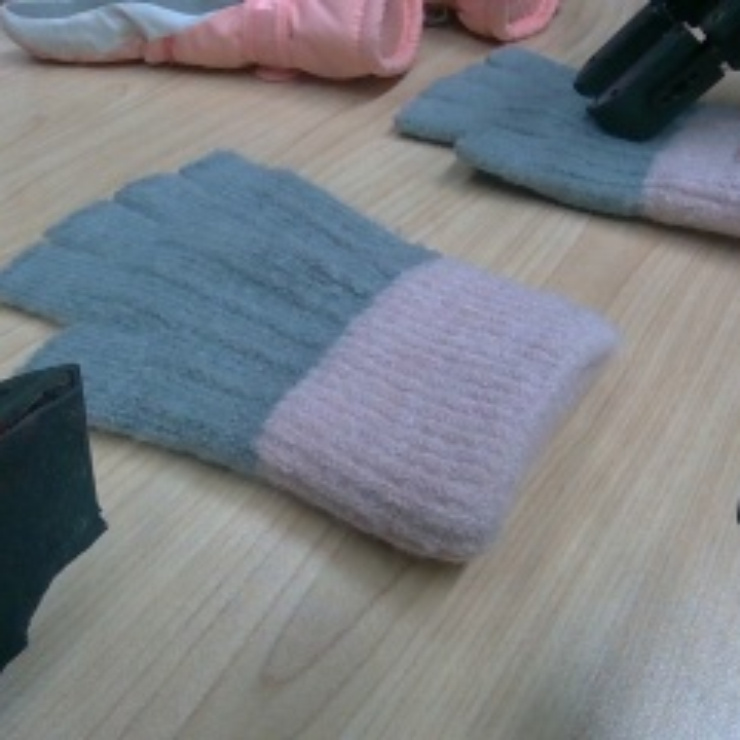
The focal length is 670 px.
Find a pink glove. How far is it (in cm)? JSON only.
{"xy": [337, 38], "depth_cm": 27.2}
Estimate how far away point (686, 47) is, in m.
0.23
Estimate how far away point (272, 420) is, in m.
0.14
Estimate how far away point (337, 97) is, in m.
0.29
